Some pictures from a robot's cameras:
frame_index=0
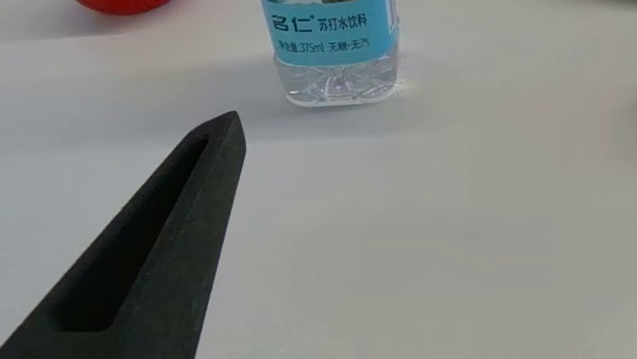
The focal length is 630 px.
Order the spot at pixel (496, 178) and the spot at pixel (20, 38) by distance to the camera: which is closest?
the spot at pixel (496, 178)
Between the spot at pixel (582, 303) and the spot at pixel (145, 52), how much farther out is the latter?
17.7 centimeters
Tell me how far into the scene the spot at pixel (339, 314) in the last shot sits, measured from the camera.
21.4 centimeters
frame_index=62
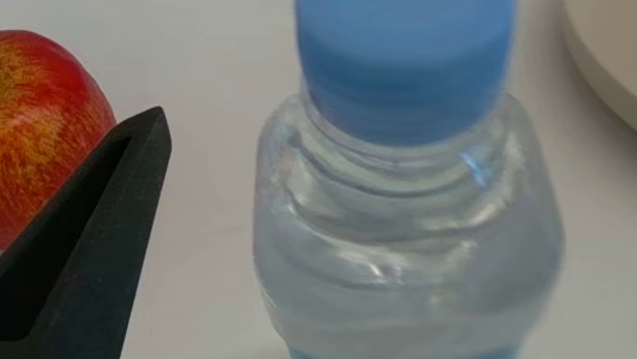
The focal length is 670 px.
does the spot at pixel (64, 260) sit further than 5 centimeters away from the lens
yes
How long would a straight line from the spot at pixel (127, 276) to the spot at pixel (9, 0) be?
35.0 centimeters
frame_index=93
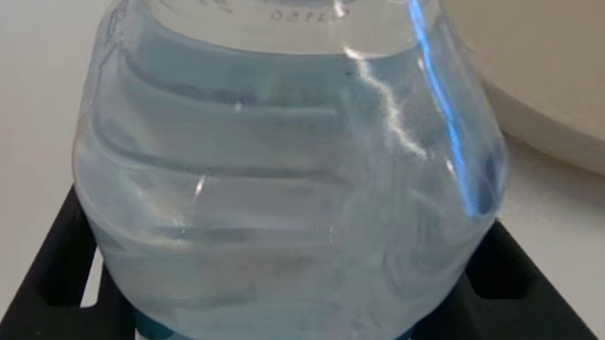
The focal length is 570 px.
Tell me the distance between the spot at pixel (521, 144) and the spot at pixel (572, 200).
3.3 centimeters
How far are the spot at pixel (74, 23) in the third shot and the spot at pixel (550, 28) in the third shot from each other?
26.0 centimeters
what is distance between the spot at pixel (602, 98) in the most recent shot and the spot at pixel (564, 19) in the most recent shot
6.1 centimeters
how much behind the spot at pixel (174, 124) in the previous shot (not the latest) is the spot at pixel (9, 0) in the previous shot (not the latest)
7.2 centimeters
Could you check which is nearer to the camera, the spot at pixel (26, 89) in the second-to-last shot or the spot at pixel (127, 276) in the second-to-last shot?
the spot at pixel (127, 276) in the second-to-last shot
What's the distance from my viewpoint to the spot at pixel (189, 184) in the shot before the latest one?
30.0 centimeters
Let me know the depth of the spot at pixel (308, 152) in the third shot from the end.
27.9 centimeters
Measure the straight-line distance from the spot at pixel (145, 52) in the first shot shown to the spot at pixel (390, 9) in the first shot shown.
15.8 centimeters
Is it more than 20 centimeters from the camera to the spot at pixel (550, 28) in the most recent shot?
yes
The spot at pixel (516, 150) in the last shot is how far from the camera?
27.7 centimeters
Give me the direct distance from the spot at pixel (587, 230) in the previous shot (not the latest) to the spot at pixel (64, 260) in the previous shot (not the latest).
22.8 centimeters
